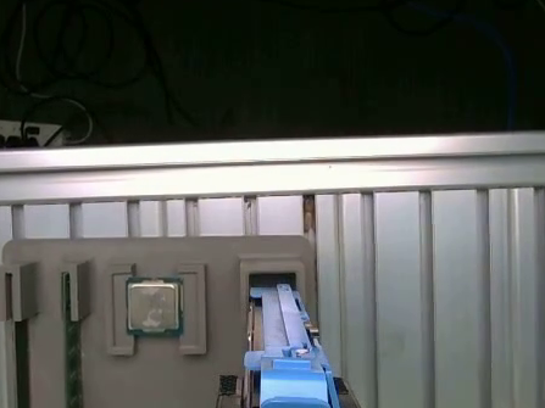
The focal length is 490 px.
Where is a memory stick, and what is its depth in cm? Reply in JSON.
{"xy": [72, 364], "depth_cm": 30.5}
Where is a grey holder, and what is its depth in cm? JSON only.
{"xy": [177, 255], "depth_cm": 31.7}
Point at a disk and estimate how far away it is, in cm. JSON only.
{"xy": [279, 316], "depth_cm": 20.3}
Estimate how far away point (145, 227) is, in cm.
32.5
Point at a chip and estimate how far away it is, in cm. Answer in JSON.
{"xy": [154, 307], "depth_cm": 30.8}
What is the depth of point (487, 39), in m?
1.158
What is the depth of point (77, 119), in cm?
112.9
